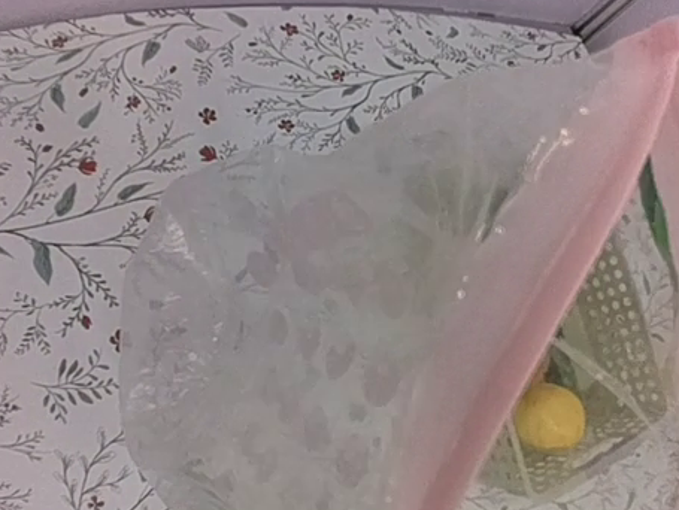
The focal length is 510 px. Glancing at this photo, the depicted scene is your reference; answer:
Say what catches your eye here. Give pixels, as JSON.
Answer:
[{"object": "zipper", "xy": [537, 309]}]

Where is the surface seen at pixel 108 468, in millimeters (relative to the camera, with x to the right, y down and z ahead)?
(-173, 153, 325)

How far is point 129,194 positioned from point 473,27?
482mm

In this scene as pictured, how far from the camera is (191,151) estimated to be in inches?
16.80

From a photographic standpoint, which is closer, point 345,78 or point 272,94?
point 272,94

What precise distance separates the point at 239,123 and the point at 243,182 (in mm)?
62

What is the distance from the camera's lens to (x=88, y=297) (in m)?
0.360

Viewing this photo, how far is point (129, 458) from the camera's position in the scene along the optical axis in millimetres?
333

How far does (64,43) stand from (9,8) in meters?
0.073

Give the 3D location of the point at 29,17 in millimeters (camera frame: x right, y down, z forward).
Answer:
(-311, -238, 408)

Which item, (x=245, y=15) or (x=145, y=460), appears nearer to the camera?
(x=145, y=460)

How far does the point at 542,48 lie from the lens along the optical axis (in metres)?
0.657

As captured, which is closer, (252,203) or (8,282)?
(8,282)

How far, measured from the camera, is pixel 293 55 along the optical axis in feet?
1.629

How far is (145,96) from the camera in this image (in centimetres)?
42.9

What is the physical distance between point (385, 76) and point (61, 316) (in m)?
0.396

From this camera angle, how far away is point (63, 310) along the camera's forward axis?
35.1 cm

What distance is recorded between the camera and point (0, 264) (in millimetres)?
343
